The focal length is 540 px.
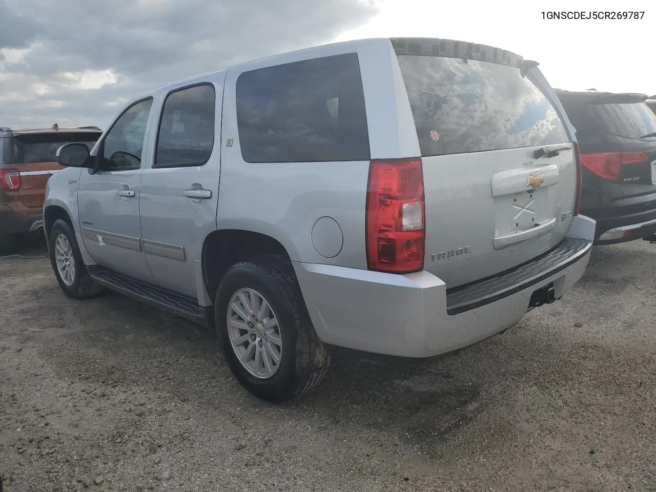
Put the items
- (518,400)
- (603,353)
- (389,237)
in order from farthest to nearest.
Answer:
(603,353) > (518,400) > (389,237)

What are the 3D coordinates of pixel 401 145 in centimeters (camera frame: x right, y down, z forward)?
(32, -44, 237)

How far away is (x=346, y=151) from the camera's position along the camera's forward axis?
254 cm

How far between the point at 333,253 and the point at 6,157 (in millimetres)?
6461

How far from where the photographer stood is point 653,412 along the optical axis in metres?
2.83

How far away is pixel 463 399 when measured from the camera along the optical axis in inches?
121

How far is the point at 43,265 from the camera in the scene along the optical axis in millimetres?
7145

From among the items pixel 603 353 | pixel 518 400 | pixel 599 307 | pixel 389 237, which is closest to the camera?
pixel 389 237

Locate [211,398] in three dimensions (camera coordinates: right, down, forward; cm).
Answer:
(-70, 92, 324)

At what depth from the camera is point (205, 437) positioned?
2.82 metres

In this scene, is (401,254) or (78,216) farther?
(78,216)

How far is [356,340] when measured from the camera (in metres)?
2.57

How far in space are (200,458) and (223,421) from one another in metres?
0.35

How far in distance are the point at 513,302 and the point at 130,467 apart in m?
2.05

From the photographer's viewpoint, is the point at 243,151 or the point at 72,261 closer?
the point at 243,151

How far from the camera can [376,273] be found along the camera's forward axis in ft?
7.91

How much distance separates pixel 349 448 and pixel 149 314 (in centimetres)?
280

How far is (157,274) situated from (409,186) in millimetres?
2324

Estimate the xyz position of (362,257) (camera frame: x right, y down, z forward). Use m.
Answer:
(0.16, 0.05, 2.45)

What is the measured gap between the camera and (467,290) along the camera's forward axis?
8.66ft

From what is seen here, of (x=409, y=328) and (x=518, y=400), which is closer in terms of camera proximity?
(x=409, y=328)

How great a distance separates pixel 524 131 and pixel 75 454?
2.92m

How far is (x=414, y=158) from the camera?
238 centimetres
